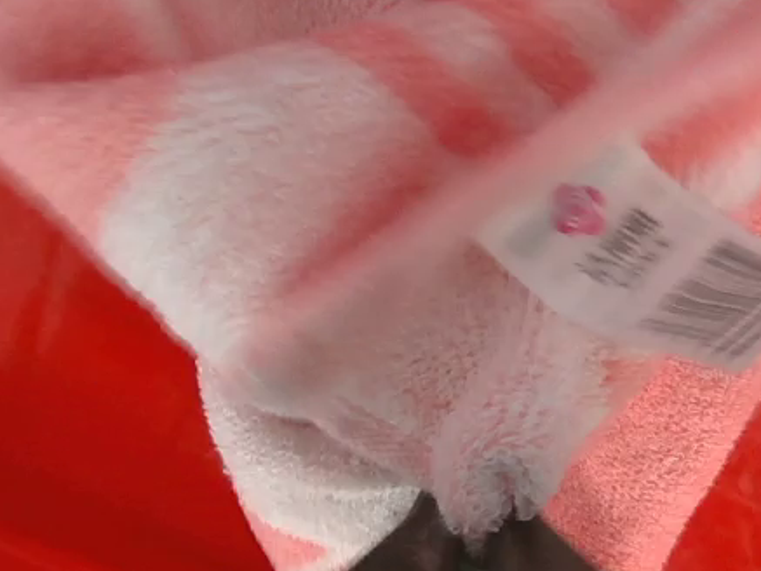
* **lateral move to align with the towel seen at column 281, row 147 (centimeters; positive means left):** +3.4
* **tool tip to the towel seen at column 281, row 147 along axis (centimeters):** 2.9
* **lateral gap from the jaws to the white label seen at column 629, row 255 (centimeters; use signs: + is left):** -2.9
* **fingers to the white label seen at column 629, row 255 forward along the gripper's pointing direction (centimeters):** 1.9
